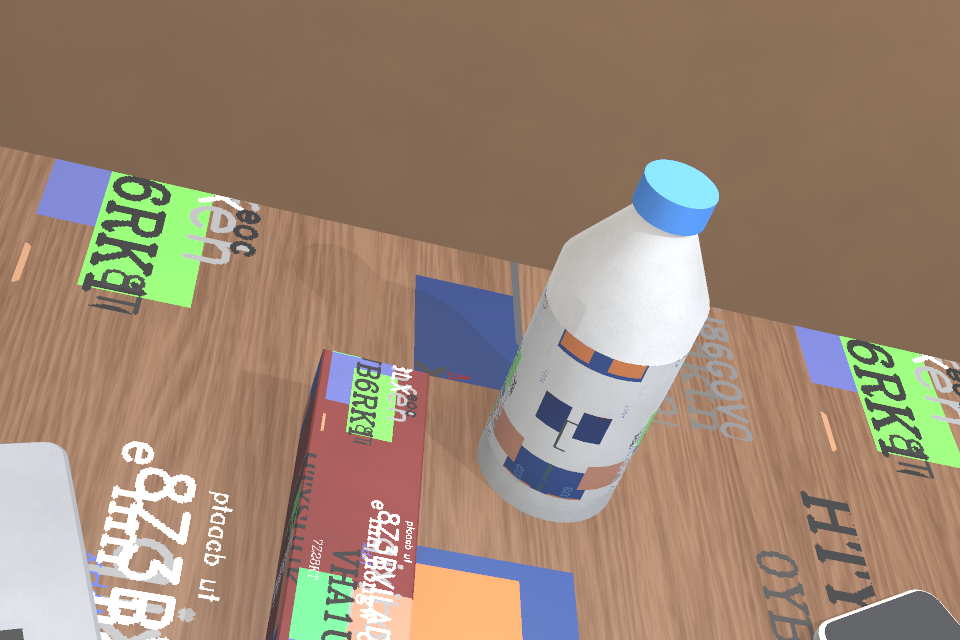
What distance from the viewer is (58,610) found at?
47.8 centimetres

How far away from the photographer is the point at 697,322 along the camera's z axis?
54.0 centimetres

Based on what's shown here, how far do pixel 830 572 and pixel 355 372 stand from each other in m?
0.235

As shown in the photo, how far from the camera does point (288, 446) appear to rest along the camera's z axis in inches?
22.99

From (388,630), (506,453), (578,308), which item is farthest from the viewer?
(506,453)

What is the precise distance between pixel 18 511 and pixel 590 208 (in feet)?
1.225

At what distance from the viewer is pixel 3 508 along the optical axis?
0.503 metres

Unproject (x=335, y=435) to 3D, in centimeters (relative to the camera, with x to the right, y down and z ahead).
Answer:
(-5.6, 4.5, 53.7)

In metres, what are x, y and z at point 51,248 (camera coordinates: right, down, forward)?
(-0.195, -0.033, 0.631)

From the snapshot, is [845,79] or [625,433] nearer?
[625,433]

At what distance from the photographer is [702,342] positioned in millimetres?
726

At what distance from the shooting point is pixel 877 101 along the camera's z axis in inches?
28.65

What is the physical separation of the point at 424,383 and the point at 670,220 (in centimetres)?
12.8

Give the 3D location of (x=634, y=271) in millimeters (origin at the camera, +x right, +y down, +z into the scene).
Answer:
(58, -18, 525)

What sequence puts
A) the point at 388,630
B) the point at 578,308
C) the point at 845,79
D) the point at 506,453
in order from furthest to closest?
1. the point at 845,79
2. the point at 506,453
3. the point at 578,308
4. the point at 388,630

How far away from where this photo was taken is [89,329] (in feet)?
1.970

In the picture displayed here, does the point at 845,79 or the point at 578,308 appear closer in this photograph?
the point at 578,308

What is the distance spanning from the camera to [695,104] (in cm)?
72.6

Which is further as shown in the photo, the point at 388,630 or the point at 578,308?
the point at 578,308

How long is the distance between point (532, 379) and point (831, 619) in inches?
6.53

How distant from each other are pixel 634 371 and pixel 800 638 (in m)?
0.146

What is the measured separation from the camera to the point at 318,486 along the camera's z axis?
1.690ft

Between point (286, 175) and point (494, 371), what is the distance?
0.176 m
